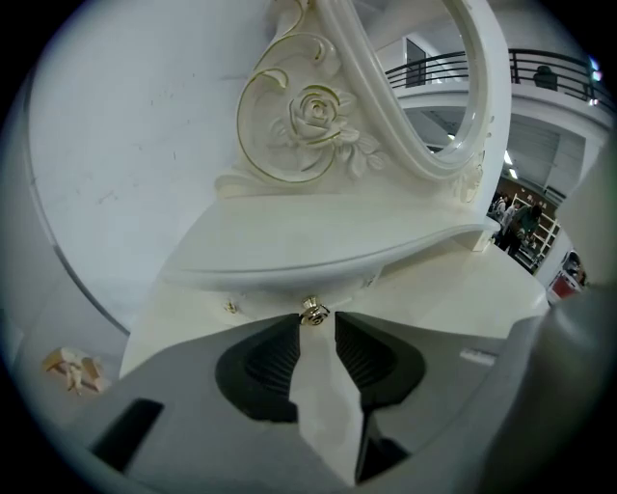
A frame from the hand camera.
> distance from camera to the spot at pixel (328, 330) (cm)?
~13.5 centimetres
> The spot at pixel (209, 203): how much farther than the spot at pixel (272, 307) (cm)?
~5.4 centimetres
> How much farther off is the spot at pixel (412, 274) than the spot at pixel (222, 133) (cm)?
~7.8 centimetres
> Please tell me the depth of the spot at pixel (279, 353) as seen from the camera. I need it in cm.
~7.2 centimetres
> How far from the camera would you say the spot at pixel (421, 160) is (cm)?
~19.5 centimetres
